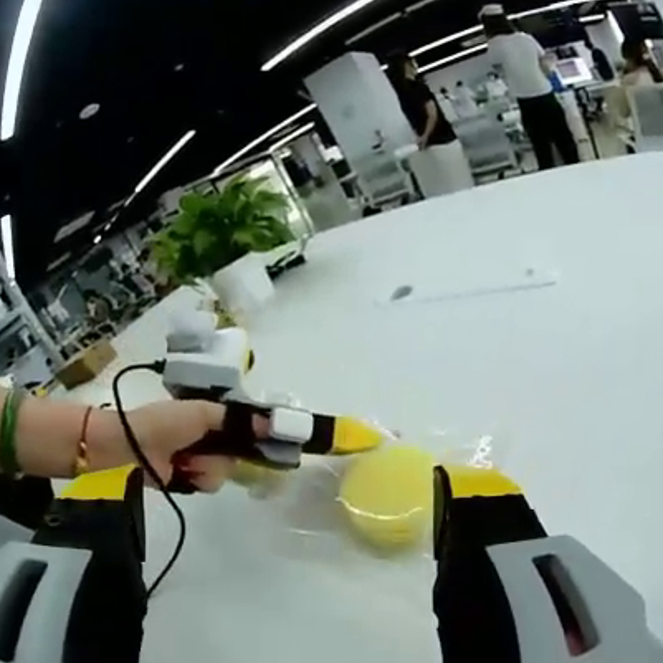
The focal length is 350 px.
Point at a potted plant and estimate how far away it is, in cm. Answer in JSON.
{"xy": [210, 242], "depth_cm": 73.5}
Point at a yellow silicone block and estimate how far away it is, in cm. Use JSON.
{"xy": [387, 488], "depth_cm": 21.5}
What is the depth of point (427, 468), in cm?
21.1
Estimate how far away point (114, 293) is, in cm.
533.9
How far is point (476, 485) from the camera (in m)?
0.09
